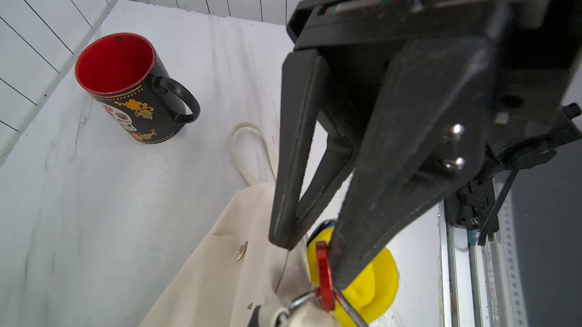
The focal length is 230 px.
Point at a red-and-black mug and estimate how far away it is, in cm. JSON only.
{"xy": [122, 75], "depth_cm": 34.1}
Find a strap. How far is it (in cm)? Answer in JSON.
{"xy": [246, 124], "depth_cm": 38.6}
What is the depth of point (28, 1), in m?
0.380
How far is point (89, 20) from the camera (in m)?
0.474
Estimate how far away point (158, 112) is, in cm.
32.8
